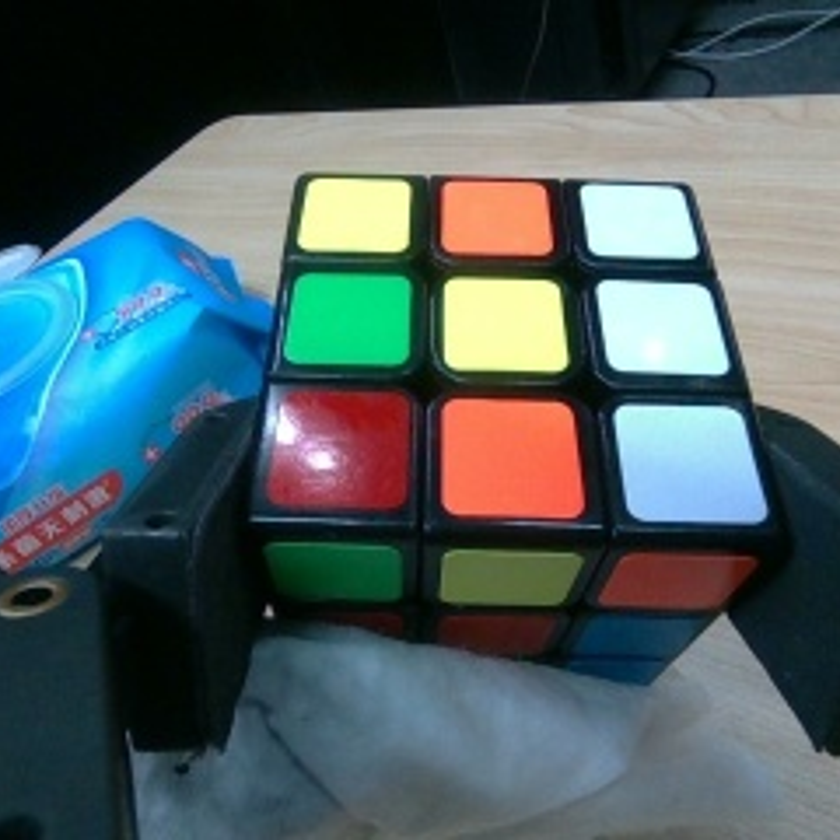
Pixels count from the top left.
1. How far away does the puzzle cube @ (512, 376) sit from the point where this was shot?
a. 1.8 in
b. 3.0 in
b. 3.0 in
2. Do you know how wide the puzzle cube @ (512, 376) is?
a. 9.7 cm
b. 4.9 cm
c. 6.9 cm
b. 4.9 cm
